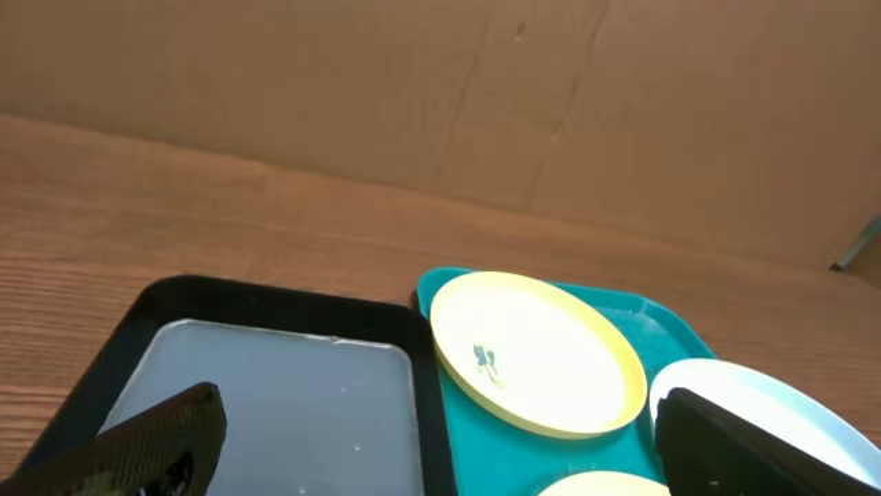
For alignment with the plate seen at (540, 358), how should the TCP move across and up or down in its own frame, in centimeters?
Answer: right 8.3 cm / down 17.9 cm
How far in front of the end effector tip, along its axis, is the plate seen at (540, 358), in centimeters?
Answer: about 23.1 cm
